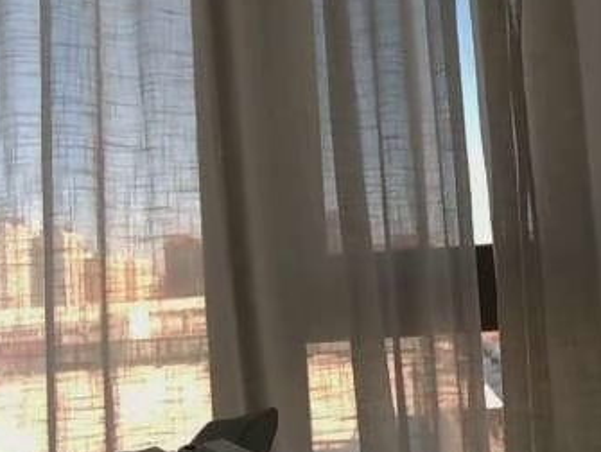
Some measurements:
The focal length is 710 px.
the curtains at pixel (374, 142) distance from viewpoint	92.8 centimetres
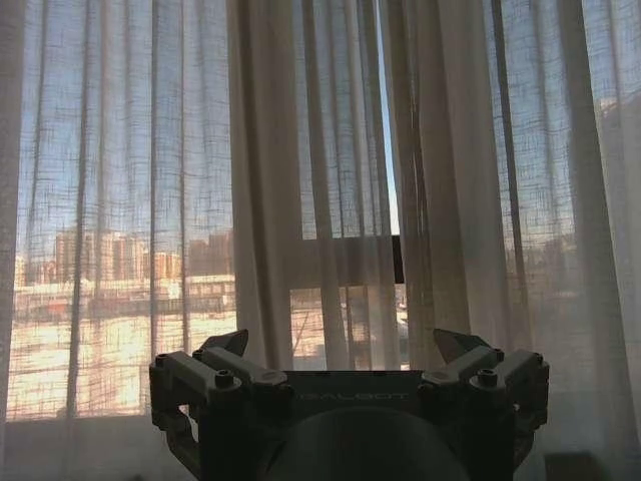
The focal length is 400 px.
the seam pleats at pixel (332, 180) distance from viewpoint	93.0 centimetres
